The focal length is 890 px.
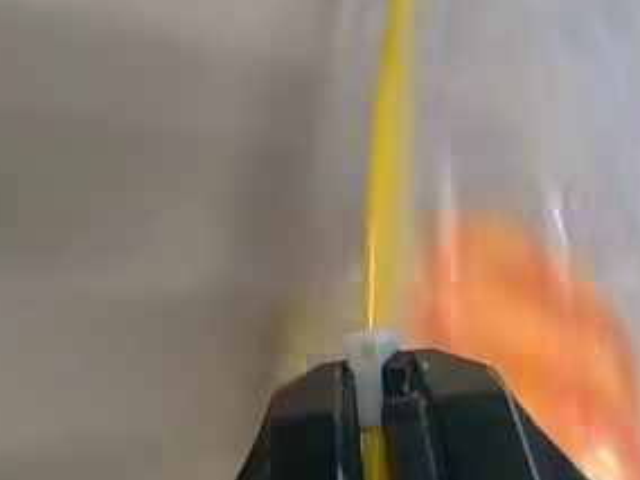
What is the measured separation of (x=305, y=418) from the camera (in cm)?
8.0

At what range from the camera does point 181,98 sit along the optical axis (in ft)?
0.472

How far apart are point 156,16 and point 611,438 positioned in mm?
112

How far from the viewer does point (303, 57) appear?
16.3 cm

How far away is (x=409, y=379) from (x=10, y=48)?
7.4 cm

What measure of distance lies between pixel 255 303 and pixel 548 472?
8.3cm

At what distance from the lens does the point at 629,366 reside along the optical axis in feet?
0.602

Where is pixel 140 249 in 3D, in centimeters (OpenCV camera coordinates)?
(-2.7, 0.1, 13.4)

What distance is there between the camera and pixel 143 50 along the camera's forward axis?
14.0 cm

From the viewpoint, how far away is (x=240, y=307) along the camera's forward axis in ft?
0.474

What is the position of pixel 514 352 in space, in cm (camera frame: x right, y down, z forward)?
(3.3, 1.9, 15.3)

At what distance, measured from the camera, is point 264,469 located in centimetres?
7.4

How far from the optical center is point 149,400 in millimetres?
130

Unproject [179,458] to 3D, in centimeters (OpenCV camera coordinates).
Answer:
(-2.1, 3.3, 13.2)

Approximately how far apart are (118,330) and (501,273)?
0.067 meters

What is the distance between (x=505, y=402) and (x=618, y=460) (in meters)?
0.106

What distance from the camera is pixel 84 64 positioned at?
132 mm

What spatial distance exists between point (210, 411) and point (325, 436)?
6.4 cm
